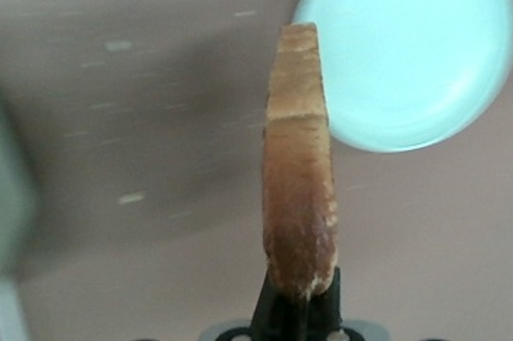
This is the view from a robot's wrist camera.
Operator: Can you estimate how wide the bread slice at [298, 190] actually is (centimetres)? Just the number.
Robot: 1.9
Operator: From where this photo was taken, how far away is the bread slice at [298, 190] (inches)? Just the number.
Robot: 5.9
